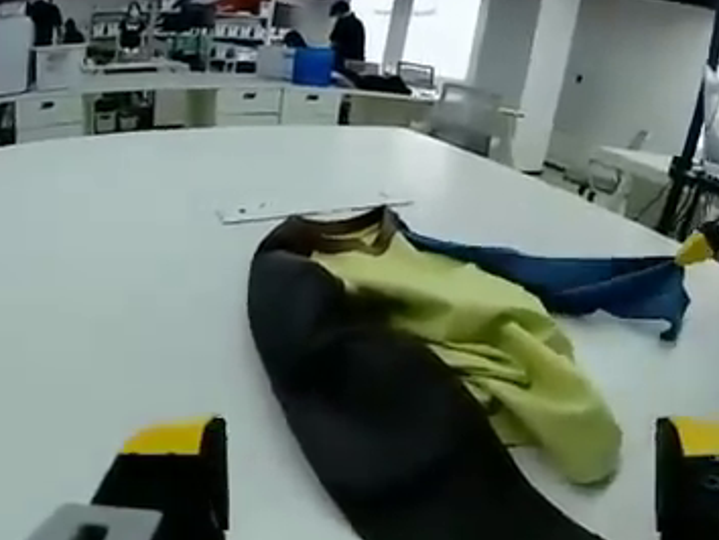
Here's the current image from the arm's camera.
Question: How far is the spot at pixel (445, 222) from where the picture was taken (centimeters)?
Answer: Approximately 59.0cm

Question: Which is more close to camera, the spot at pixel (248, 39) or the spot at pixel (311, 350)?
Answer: The spot at pixel (311, 350)

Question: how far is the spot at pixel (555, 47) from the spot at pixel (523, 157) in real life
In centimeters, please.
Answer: Approximately 130.1cm

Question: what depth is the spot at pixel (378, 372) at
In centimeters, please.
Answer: Approximately 26.7cm

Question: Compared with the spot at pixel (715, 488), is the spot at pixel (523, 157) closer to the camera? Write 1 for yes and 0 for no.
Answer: 0

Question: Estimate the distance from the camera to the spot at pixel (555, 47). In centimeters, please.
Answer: Approximately 379.6cm

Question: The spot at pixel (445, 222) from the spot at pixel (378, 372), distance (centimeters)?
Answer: Approximately 36.6cm

